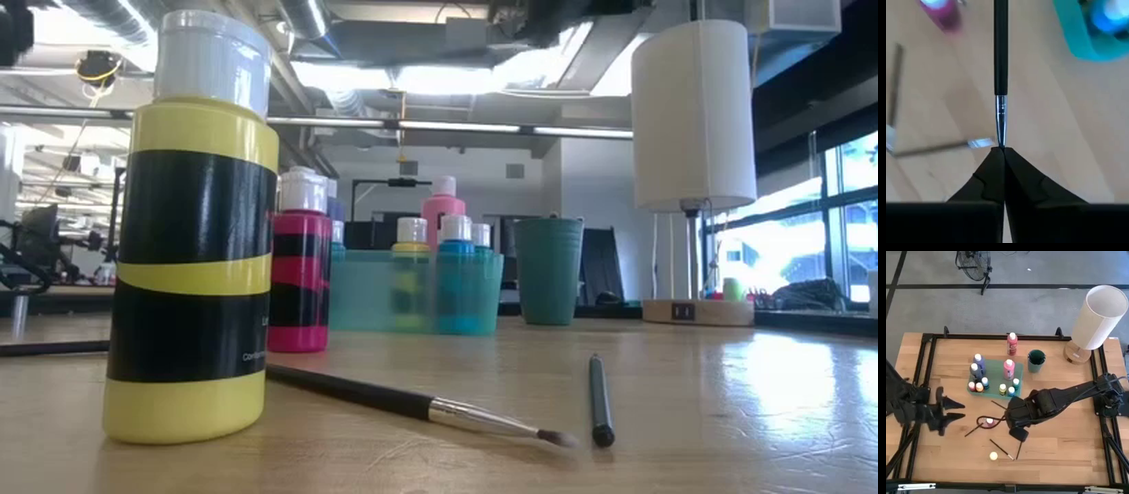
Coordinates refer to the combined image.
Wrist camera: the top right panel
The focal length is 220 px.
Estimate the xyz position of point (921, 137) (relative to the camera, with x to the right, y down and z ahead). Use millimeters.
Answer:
(-116, 22, 284)

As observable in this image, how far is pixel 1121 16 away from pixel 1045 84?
0.375 feet

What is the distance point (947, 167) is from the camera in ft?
0.956

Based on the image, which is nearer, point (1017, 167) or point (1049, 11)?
point (1017, 167)

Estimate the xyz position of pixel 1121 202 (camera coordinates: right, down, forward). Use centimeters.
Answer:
(15.4, 11.0, 31.7)

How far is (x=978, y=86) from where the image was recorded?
0.281 metres

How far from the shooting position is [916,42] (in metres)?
0.268

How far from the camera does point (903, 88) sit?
0.897ft

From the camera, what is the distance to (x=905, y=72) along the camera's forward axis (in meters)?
0.271

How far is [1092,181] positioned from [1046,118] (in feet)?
0.356

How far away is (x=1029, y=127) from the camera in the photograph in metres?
0.294

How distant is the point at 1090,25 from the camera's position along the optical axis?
0.225 m

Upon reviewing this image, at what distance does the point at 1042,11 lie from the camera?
0.276 m

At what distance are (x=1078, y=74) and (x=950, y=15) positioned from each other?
0.171 meters

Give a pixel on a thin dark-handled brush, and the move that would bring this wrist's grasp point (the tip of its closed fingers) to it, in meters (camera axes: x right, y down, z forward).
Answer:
(1000, 54), offset (-0.002, -0.047, -0.012)

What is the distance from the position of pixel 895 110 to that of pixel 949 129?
7.5 cm

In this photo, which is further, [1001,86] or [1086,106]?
[1086,106]

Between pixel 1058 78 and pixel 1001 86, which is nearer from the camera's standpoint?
pixel 1001 86
